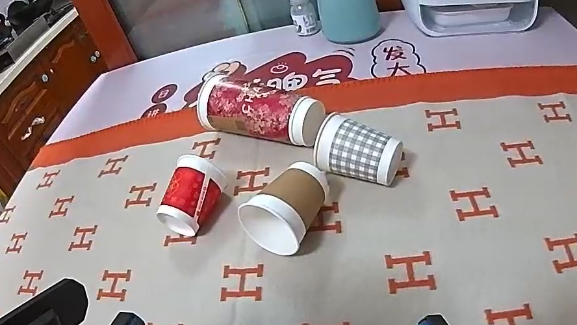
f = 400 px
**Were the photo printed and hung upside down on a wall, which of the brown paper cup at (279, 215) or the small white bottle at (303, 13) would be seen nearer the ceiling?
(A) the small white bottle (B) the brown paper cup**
B

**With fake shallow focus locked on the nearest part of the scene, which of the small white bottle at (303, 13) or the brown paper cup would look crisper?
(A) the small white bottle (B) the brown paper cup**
B

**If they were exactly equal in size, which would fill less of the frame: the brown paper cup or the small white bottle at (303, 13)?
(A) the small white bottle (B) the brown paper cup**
A

